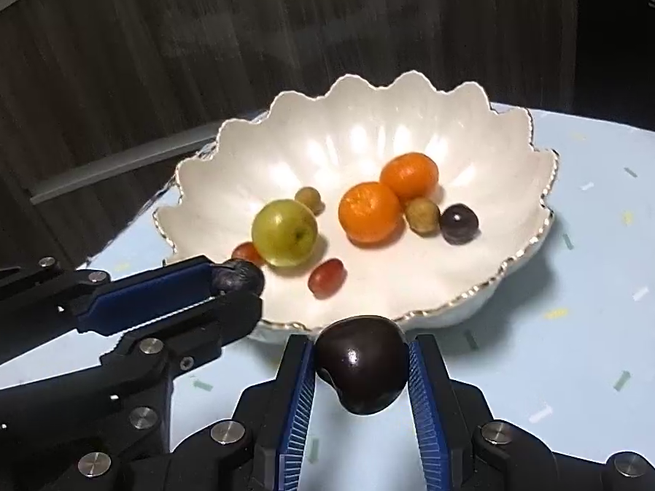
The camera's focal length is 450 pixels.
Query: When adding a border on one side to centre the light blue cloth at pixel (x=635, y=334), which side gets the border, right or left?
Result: Right
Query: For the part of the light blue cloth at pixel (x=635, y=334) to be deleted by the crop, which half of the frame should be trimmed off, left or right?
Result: Right
